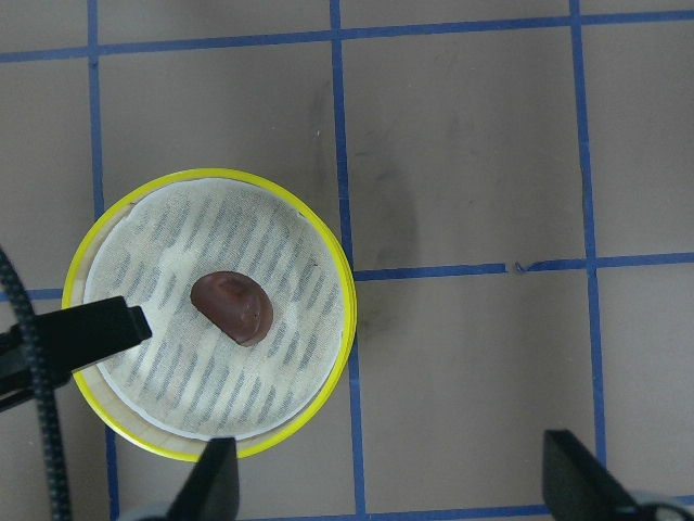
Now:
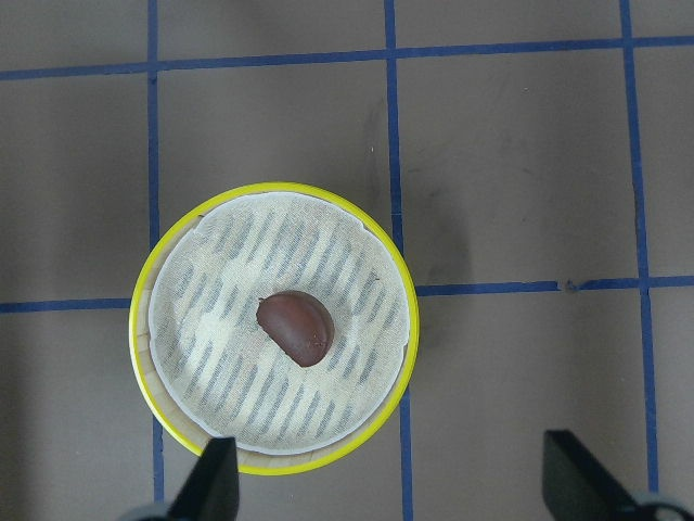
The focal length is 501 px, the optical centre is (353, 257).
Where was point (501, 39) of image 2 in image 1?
[447, 18]
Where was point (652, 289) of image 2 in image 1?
[599, 269]
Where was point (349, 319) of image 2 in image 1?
[288, 305]
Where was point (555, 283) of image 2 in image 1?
[503, 266]
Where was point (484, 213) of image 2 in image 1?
[431, 196]
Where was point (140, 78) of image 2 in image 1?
[81, 63]
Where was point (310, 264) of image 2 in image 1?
[248, 250]
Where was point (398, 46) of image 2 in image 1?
[343, 26]
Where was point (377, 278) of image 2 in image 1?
[316, 264]
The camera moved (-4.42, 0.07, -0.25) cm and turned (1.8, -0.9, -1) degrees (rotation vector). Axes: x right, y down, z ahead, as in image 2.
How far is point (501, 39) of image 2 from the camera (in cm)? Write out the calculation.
Match in image 1: (447, 18)
Lens distortion: small
With the camera's turn undone = (447, 18) rotated by (-1.8, 0.9, 1) degrees = (458, 38)
Parallax in x = 458 - 501 = -43 px
Pixels from centre = 458 - 353 = 105 px
Depth = (focal length · move right - pixels from centre · move ahead) / parallax = (501 · (-4.42) - 105 · (-0.25)) / (-43) = (-2214.42 - (-26.25)) / (-43) = -2188.17 / (-43) = 50.9 cm
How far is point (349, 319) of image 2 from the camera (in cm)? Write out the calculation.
Match in image 1: (288, 305)
Lens distortion: small
With the camera's turn undone = (288, 305) rotated by (-1.8, 0.9, 1) degrees = (295, 320)
Parallax in x = 295 - 349 = -54 px
Pixels from centre = 295 - 353 = -58 px
Depth = (focal length · move right - pixels from centre · move ahead) / parallax = (501 · (-4.42) - (-58) · (-0.25)) / (-54) = (-2214.42 - 14.5) / (-54) = -2228.92 / (-54) = 41.3 cm
